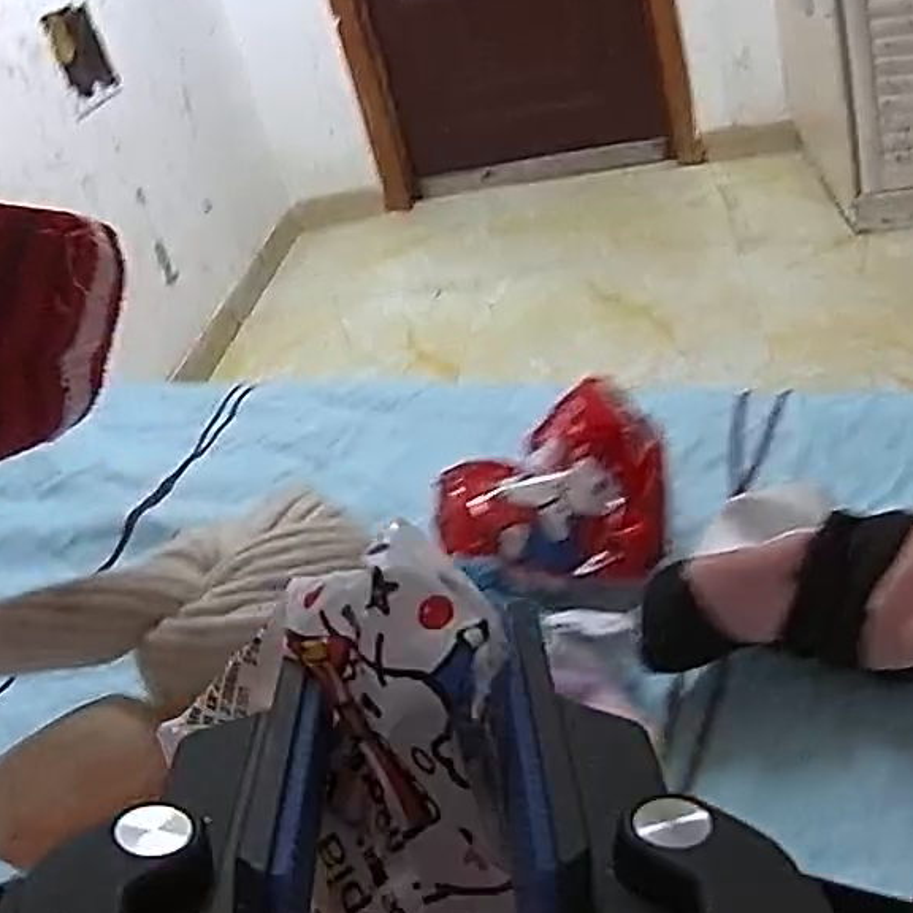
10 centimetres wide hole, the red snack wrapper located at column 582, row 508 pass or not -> Yes
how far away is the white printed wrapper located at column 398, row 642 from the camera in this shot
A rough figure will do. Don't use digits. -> Eleven centimetres
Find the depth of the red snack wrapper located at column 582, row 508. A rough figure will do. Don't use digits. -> Twenty-five centimetres
